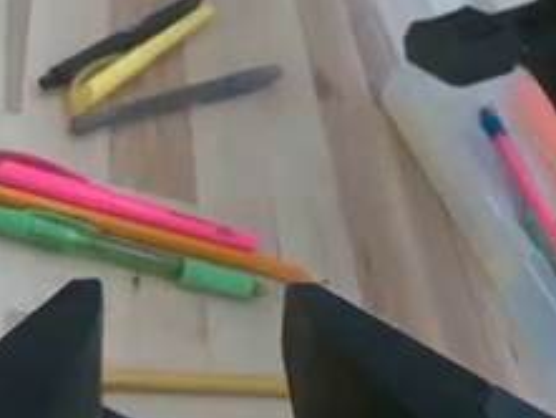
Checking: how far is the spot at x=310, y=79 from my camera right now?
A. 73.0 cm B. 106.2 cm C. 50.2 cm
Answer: C
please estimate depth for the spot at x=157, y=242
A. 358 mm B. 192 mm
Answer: A
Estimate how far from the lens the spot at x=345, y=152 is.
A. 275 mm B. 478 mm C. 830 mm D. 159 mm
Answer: B
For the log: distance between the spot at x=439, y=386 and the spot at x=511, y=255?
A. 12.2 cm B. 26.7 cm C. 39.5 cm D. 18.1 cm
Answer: C
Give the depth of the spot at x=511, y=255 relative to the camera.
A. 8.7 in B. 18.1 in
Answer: B
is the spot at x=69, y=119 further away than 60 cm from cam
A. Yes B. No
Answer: B
